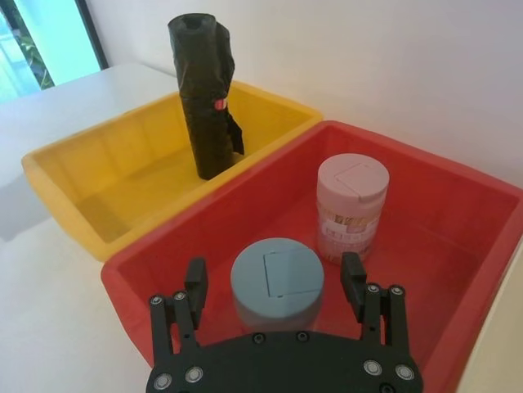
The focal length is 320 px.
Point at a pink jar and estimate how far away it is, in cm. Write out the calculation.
Location: (352, 205)
Opposite edges: (317, 207), (382, 207)
Apparent size = 382 − 317 = 65 px
Real size ≈ 4.5 cm
Depth = focal length × real size ÷ apparent size = 320 × 4.5 ÷ 65 = 22.2 cm
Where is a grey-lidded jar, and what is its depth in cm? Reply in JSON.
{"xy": [276, 282], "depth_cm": 16.2}
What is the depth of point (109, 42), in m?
0.707
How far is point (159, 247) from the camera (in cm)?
21.1
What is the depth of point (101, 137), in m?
0.328
